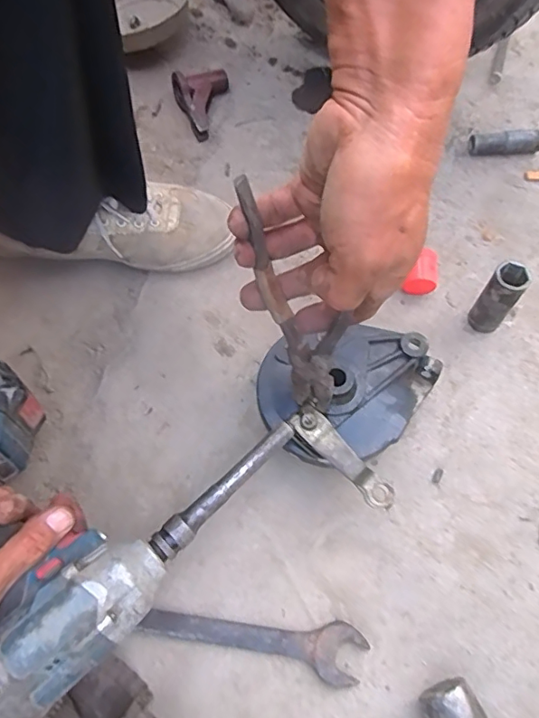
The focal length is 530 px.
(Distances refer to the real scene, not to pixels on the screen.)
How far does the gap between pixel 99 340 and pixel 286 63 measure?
17.24 inches

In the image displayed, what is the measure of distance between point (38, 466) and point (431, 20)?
447 millimetres

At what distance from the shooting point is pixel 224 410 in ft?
1.586

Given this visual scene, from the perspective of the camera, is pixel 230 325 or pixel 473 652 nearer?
pixel 473 652

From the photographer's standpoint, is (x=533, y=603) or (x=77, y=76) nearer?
(x=77, y=76)

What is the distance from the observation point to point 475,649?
0.397 metres

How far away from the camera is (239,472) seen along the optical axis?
1.277 feet

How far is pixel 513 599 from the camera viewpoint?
0.411 meters

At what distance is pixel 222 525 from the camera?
1.442 feet

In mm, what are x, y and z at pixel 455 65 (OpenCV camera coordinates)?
(78, -123, 220)

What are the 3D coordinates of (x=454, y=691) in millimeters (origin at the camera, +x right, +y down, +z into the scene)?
(125, 225, 356)

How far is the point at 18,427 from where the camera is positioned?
0.416 metres

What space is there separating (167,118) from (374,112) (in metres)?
0.486

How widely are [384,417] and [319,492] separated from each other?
86mm

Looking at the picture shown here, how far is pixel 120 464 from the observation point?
468 millimetres

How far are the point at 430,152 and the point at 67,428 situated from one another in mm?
397

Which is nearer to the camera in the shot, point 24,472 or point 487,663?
point 487,663

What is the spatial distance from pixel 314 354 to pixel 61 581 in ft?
0.727

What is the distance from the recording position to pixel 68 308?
54.5cm

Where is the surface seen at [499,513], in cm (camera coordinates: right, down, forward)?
(19.2, 12.8, 43.7)

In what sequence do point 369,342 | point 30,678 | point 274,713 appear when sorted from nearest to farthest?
point 30,678 < point 274,713 < point 369,342

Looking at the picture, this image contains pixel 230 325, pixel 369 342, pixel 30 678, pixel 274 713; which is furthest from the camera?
pixel 230 325

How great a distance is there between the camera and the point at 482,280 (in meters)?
0.530
